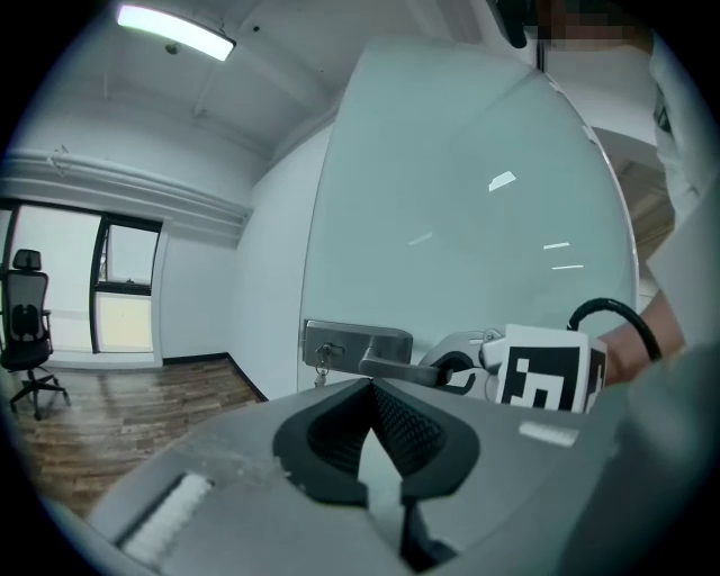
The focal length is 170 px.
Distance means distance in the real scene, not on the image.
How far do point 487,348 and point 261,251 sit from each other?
1628 mm

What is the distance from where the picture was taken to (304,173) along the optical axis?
111.6cm

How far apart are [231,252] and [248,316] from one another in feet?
3.00

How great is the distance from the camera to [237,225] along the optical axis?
5.631 ft

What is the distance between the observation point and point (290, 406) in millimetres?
66

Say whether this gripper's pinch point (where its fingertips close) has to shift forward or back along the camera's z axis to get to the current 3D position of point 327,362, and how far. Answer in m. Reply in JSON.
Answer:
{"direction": "forward", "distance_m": 0.136}

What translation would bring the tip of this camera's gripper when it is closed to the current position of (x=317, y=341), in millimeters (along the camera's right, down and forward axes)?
(-76, 26, 139)

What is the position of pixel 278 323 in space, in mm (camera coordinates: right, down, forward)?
(-603, 243, 1136)

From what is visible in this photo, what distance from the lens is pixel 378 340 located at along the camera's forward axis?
0.24 metres

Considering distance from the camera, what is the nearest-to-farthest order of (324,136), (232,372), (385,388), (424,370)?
(385,388)
(424,370)
(324,136)
(232,372)

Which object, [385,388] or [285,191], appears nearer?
[385,388]

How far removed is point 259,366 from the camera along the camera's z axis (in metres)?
1.29

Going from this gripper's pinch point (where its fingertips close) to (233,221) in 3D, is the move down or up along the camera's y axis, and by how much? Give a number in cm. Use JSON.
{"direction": "up", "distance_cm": 87.6}

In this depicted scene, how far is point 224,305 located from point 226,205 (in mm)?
1162

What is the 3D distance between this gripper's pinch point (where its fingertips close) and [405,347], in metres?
0.15

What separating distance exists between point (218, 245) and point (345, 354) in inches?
87.68

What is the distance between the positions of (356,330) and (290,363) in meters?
1.03

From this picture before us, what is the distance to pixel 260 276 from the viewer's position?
132.7cm

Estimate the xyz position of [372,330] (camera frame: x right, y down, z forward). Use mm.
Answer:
(16, 60, 248)

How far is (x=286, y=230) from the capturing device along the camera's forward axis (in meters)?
1.16

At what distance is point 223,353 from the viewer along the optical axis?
5.520 ft

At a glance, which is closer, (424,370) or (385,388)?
(385,388)

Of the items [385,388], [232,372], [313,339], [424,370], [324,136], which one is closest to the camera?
[385,388]

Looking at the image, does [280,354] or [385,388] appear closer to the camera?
[385,388]

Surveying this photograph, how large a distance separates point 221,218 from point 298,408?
237.3cm

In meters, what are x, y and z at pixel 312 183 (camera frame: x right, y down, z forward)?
(-0.350, -0.740, 1.049)

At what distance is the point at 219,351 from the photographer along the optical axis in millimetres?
1663
